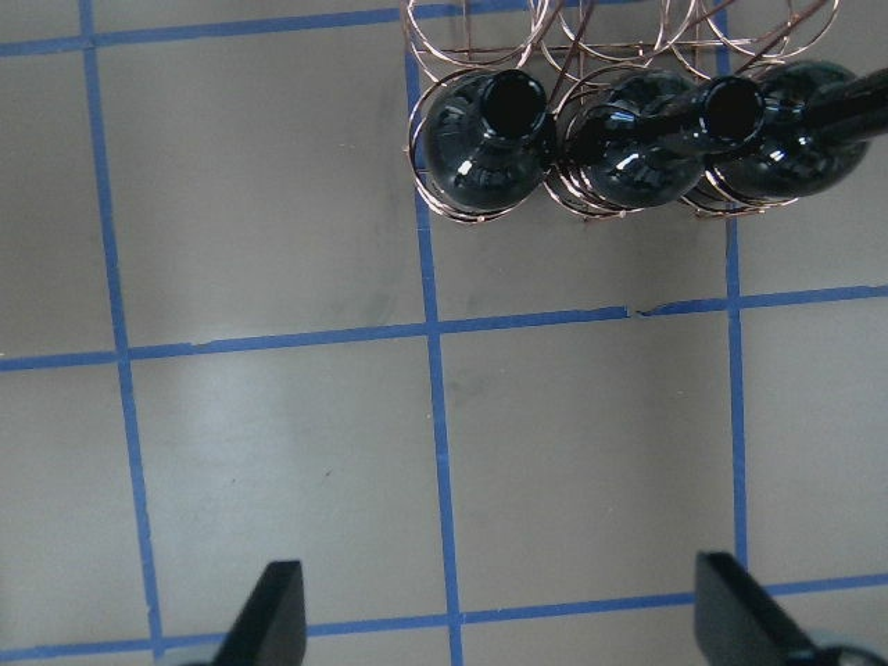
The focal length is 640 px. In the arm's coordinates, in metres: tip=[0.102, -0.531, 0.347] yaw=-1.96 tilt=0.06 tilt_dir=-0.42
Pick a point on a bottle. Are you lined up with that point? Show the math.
Bottle: at (489, 142)
Spot straight below the gripper: (463, 390)
Error right in the image ≈ 0.006 m
Error up in the image ≈ 0.130 m
Image right, in the arm's axes = (cos(yaw), sin(yaw)) = (cos(-1.96), sin(-1.96)) = (-0.379, -0.925)
Image up, in the arm's axes = (-sin(yaw), cos(yaw)) = (0.925, -0.379)
Move = error right × image right + error up × image up = 0.006 × (-0.379, -0.925) + 0.130 × (0.925, -0.379) = (0.118, -0.055) m
New position = tip + move = (0.102, -0.531) + (0.118, -0.055) = (0.220, -0.586) m
Length of the move = √(0.118² + (-0.055)²) = 0.130 m
Lined up (within 0.02 m)? 0.130 ≥ 0.02, so no
